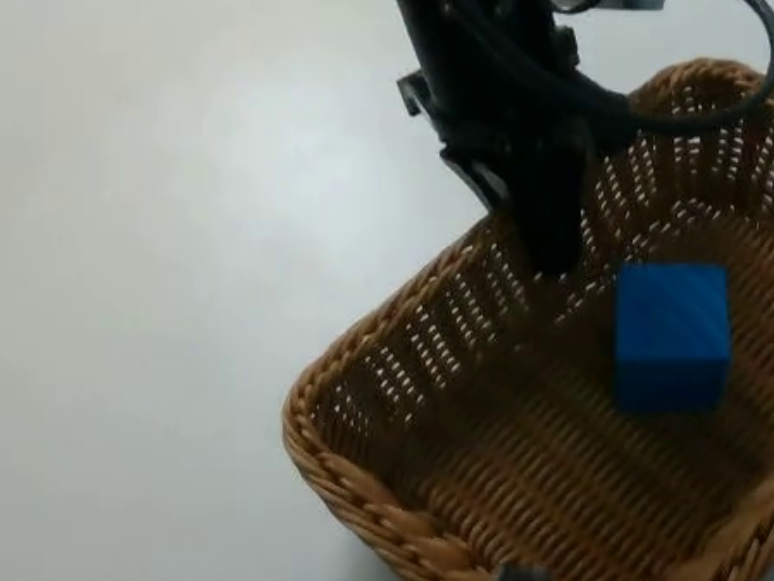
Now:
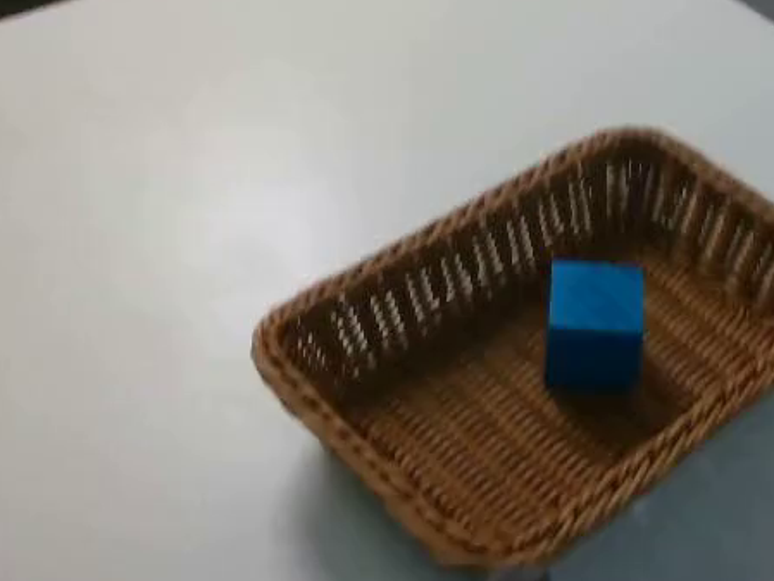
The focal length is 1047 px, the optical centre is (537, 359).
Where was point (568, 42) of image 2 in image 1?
out of view
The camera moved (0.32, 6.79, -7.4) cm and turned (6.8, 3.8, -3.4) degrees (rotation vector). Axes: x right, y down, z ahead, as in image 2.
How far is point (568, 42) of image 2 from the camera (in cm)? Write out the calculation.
Same point in image 1: out of view, so can't triangulate
Depth: about 82.6 cm
